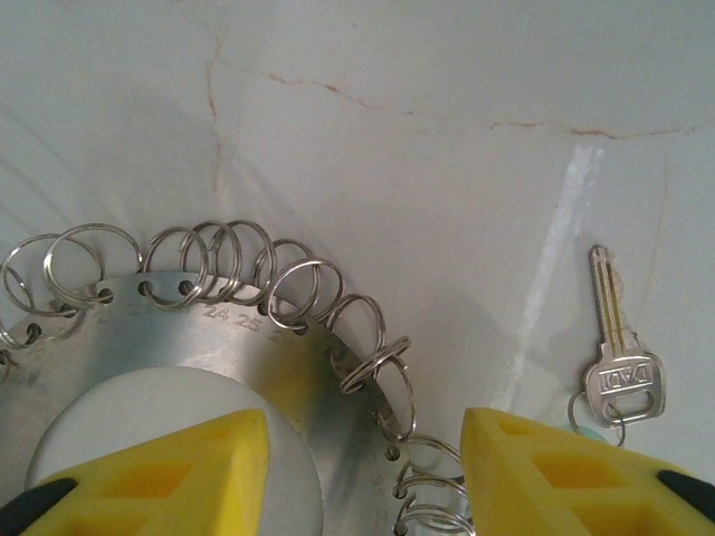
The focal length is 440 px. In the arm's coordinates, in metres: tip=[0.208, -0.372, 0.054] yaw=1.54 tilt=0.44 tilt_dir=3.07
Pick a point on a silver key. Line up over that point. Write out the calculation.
Silver key: pixel (627, 369)
Going straight down, the gripper lands at: (363, 388)
Error right in the picture ≈ 0.077 m
Error up in the picture ≈ 0.004 m
Picture right, in the arm's axes = (cos(yaw), sin(yaw)) = (cos(1.54), sin(1.54)) = (0.031, 1.000)
Picture up, in the arm's axes = (-sin(yaw), cos(yaw)) = (-1.000, 0.031)
Move = error right × picture right + error up × picture up = 0.077 × (0.031, 1.000) + 0.004 × (-1.000, 0.031) = (-0.002, 0.077) m
Goal = tip + move = (0.208, -0.372) + (-0.002, 0.077) = (0.206, -0.295) m
Distance to move = √((-0.002)² + 0.077²) = 0.077 m
Lined up before the move (within 0.02 m)? 0.077 ≥ 0.02, so no
